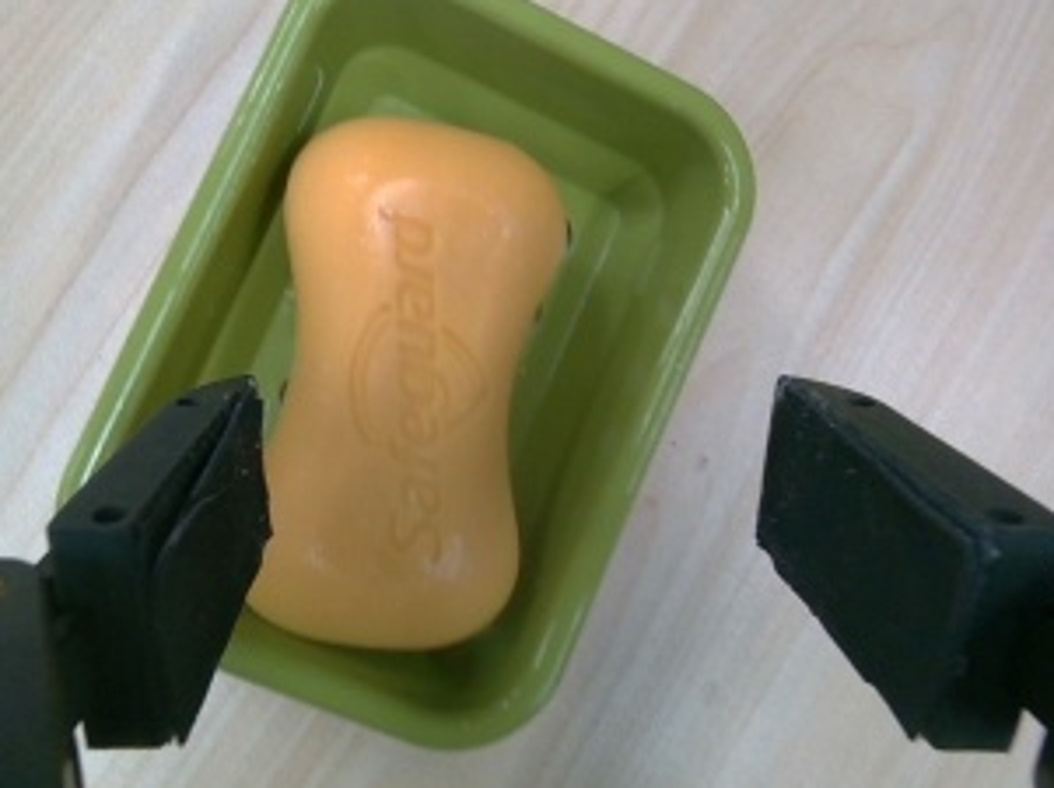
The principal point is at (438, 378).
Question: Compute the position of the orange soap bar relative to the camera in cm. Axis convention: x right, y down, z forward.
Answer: (-0.5, 0.4, 12.4)

